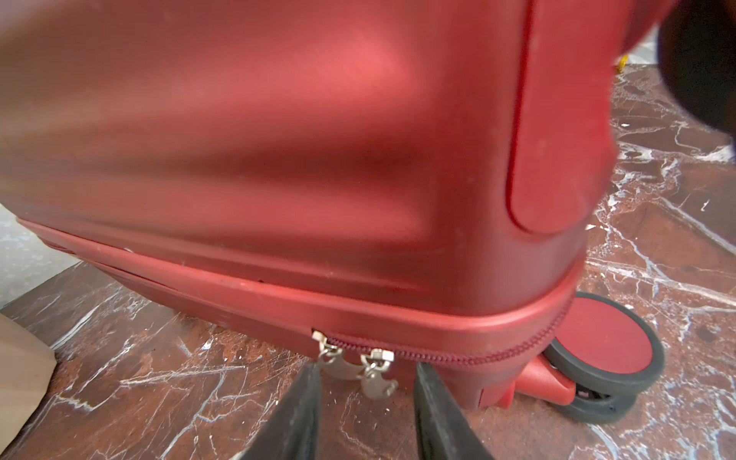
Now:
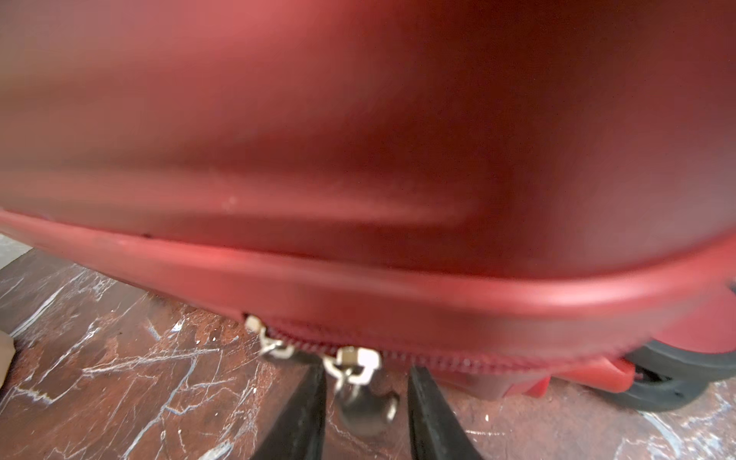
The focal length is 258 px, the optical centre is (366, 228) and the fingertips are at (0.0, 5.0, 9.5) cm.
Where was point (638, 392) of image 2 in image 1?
[582, 406]
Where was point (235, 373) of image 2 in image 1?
[260, 387]
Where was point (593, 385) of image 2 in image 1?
[548, 399]
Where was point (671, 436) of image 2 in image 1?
[611, 444]
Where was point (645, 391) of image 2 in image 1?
[588, 406]
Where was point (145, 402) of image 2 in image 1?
[179, 411]
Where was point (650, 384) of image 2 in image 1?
[592, 401]
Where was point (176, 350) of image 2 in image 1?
[206, 366]
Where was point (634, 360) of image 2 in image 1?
[573, 378]
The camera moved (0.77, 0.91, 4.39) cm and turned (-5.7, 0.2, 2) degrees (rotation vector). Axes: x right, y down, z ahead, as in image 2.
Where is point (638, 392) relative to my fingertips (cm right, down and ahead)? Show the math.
Same point in image 1: (582, 406)
Lens distortion: small
With the camera's turn undone = (582, 406) rotated by (5.7, -0.2, -2) degrees = (573, 363)
Disparity in x = 573 - 638 = -65 px
Pixels from centre = 573 - 366 = 207 px
Depth = (focal length * move right - pixels from centre * move ahead) / disparity = (258 * 0.77 - 207 * 4.39) / (-65) = (198.66 - 908.73) / (-65) = -710.07 / (-65) = 10.9 cm
Right of the camera ~ 11.5 cm
Down from the camera ~ 6.5 cm
From the fingertips = (right, down, depth) - fingertips = (11.5, 6.5, 10.9) - (0.0, 5.0, 9.5) = (11.5, 1.5, 1.4) cm
Between the fingers? no
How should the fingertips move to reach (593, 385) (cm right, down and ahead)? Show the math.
Same point in image 1: (548, 399)
Lens distortion: small
With the camera's turn undone = (548, 399) rotated by (5.7, -0.2, -2) degrees = (542, 358)
Disparity in x = 542 - 593 = -51 px
Pixels from centre = 542 - 366 = 176 px
Depth = (focal length * move right - pixels from centre * move ahead) / disparity = (258 * 0.77 - 176 * 4.39) / (-51) = (198.66 - 772.64) / (-51) = -573.98 / (-51) = 11.3 cm
Right of the camera ~ 10.0 cm
Down from the camera ~ 6.4 cm
From the fingertips = (right, down, depth) - fingertips = (10.0, 6.4, 11.3) - (0.0, 5.0, 9.5) = (10.0, 1.4, 1.8) cm
Between the fingers? no
